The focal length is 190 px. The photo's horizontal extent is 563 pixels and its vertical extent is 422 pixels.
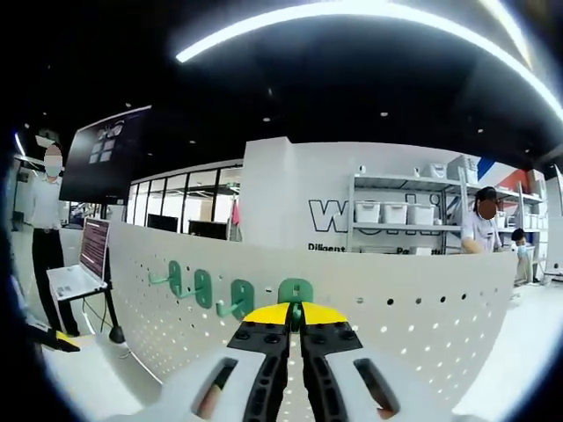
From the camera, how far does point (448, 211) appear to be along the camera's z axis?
202.9cm

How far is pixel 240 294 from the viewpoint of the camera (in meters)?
0.160

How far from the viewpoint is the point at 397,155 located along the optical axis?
7.752 feet

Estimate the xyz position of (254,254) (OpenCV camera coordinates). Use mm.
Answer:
(-32, 34, 159)

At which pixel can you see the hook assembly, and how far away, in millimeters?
(296,292), 122 millimeters

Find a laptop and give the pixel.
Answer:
(75, 268)

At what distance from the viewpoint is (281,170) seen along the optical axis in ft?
8.886

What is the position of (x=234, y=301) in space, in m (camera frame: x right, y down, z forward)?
(-0.056, 0.083, 0.161)

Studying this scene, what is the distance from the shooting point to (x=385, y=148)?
2.425 meters

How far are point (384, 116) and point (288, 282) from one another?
8.852 ft

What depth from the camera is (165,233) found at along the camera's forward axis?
0.199 m

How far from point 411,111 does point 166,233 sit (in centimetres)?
275.6

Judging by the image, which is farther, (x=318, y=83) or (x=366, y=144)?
(x=366, y=144)

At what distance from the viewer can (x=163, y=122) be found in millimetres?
2329

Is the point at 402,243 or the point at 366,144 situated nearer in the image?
the point at 402,243

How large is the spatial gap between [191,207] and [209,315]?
4.374 metres

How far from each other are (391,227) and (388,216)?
0.125 meters

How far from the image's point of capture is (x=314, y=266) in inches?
5.64

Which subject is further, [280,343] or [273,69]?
[273,69]
